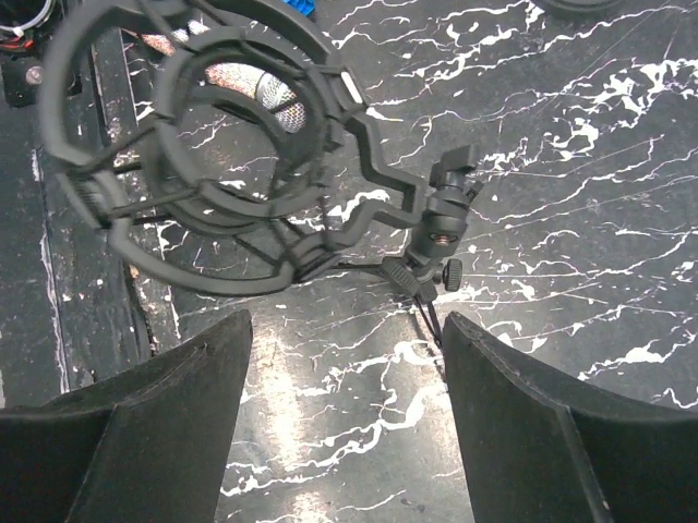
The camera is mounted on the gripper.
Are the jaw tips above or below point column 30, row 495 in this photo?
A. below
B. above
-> B
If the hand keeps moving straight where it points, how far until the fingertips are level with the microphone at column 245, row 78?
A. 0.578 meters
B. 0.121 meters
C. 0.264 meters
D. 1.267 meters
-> C
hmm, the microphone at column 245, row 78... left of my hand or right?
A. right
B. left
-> B
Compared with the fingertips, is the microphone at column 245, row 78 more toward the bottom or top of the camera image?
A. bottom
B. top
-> B
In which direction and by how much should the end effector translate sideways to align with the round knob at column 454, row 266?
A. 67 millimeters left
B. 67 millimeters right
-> B
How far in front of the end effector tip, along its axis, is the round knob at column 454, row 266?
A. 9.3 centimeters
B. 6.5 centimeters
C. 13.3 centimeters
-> A
